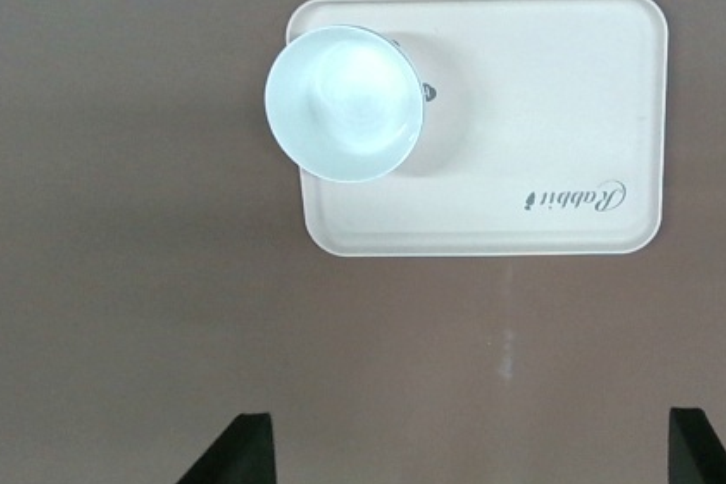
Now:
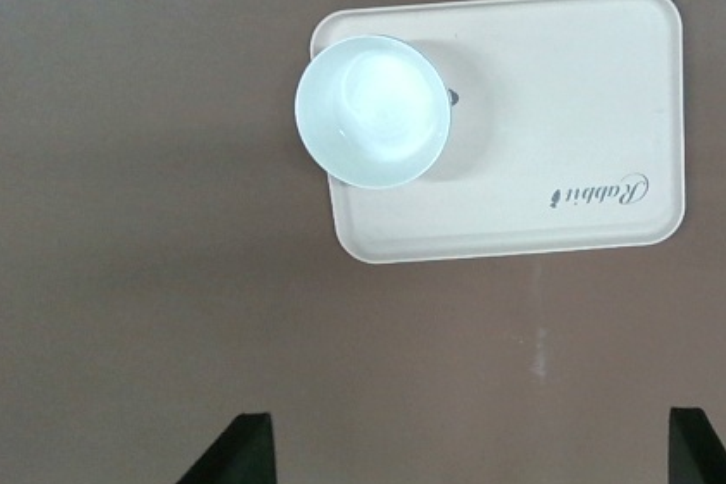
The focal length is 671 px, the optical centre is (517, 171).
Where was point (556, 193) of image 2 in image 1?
[531, 196]
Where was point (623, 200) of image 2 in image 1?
[599, 207]
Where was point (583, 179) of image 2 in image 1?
[559, 183]
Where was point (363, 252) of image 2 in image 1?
[332, 244]
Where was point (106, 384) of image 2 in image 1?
[69, 361]
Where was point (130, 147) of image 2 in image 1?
[100, 124]
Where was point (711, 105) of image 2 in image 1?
[694, 116]
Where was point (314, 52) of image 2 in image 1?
[289, 39]
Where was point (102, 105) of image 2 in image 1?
[73, 81]
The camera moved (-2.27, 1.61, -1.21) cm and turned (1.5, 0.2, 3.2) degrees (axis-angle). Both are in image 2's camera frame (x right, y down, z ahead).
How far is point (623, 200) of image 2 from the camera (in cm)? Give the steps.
Match in image 1: (599, 207)
Lens distortion: small
Corrected for the turn = (599, 207) rotated by (-1.5, -0.2, -3.2) degrees = (599, 220)
Shift in x = 599 - 623 = -24 px
Pixels from centre = 599 - 517 = 82 px
Depth = (focal length * move right - pixels from centre * move ahead) / shift = (671 * (-2.27) - 82 * (-1.21)) / (-24) = (-1523.17 - (-99.22)) / (-24) = -1423.95 / (-24) = 59.3 cm
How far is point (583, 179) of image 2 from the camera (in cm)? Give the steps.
Match in image 1: (559, 183)
Lens distortion: small
Corrected for the turn = (559, 183) rotated by (-1.5, -0.2, -3.2) degrees = (558, 198)
Shift in x = 558 - 583 = -25 px
Pixels from centre = 558 - 517 = 41 px
Depth = (focal length * move right - pixels from centre * move ahead) / shift = (671 * (-2.27) - 41 * (-1.21)) / (-25) = (-1523.17 - (-49.61)) / (-25) = -1473.56 / (-25) = 58.9 cm
